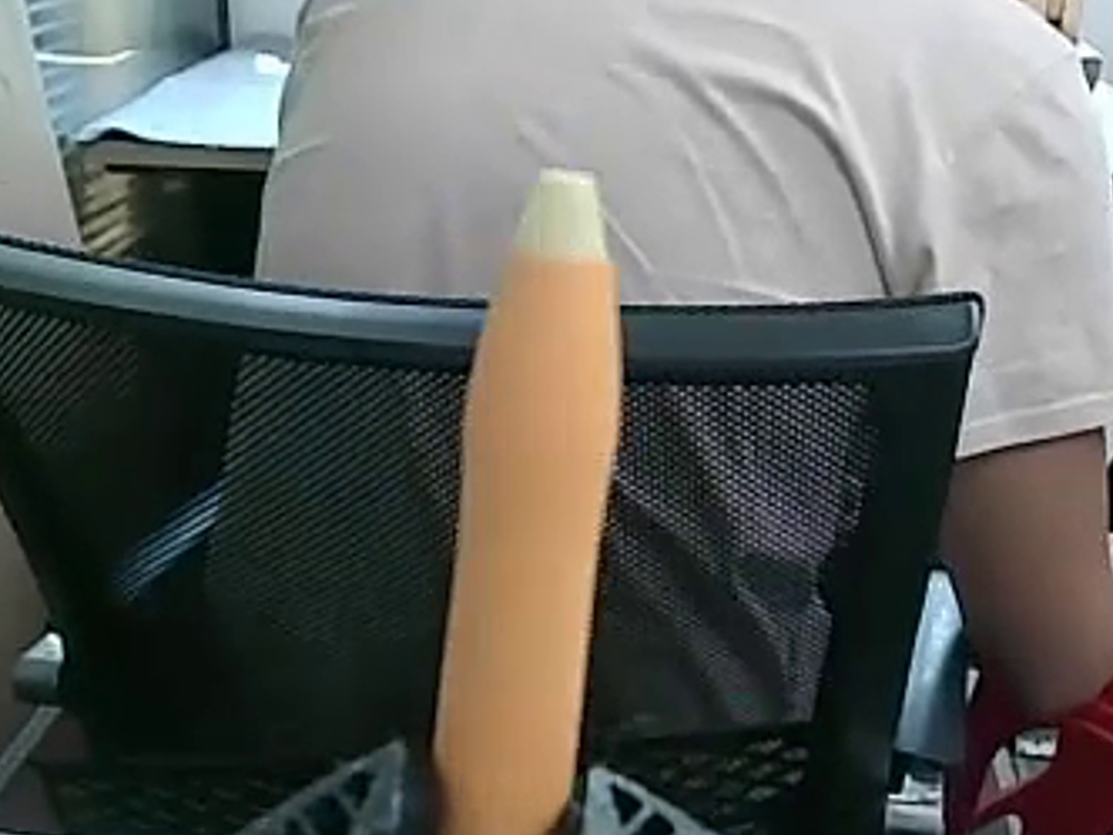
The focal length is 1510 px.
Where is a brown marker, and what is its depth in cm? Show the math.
Location: (548, 390)
Edge pixels: (437, 763), (571, 777)
Size in pixels = √((571 − 437)² + (777 − 763)²) = 135 px
Actual size ≈ 1.2 cm
Distance from the camera = focal length × actual size ÷ size in pixels = 1510 × 1.2 ÷ 135 = 13.4 cm
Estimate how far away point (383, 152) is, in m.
0.733
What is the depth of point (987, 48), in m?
0.696
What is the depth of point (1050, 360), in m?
0.733
